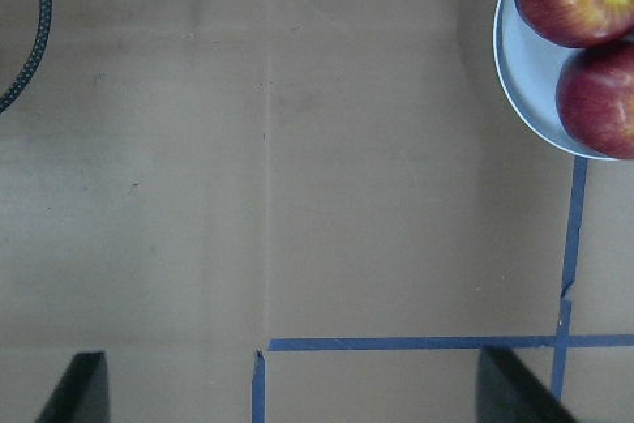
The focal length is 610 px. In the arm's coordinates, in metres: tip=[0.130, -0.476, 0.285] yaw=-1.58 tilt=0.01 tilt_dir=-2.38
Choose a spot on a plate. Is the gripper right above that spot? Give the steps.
Plate: at (530, 60)
Going straight down, the gripper lands at: (257, 175)
Error right in the picture ≈ 0.194 m
Error up in the picture ≈ 0.080 m
Picture right, in the arm's axes = (cos(yaw), sin(yaw)) = (cos(-1.58), sin(-1.58)) = (-0.009, -1.000)
Picture up, in the arm's axes = (-sin(yaw), cos(yaw)) = (1.000, -0.009)
Move = error right × picture right + error up × picture up = 0.194 × (-0.009, -1.000) + 0.080 × (1.000, -0.009) = (0.078, -0.195) m
Goal = tip + move = (0.130, -0.476) + (0.078, -0.195) = (0.208, -0.671) m
Length of the move = √(0.078² + (-0.195)²) = 0.210 m
Lined up (within 0.02 m)? 0.210 ≥ 0.02, so no
